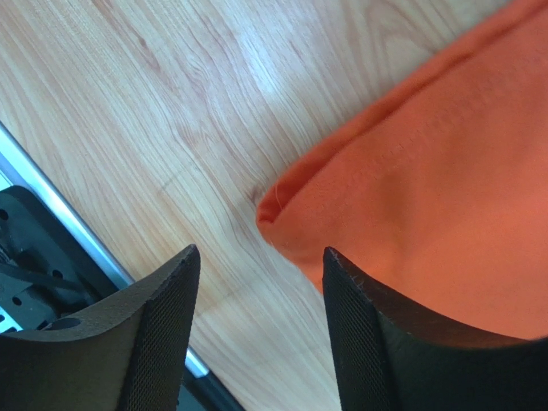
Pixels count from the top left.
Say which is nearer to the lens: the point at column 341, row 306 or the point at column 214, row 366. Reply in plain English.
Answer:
Pretty sure it's the point at column 341, row 306.
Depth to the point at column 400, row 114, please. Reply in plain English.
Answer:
Depth: 14.0 centimetres.
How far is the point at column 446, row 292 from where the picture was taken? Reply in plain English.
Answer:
Estimated at 16.8 centimetres.
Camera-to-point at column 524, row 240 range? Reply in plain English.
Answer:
That's 15.2 centimetres.
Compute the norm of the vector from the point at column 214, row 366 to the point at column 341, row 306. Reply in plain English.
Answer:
Straight line: 12.9 centimetres.
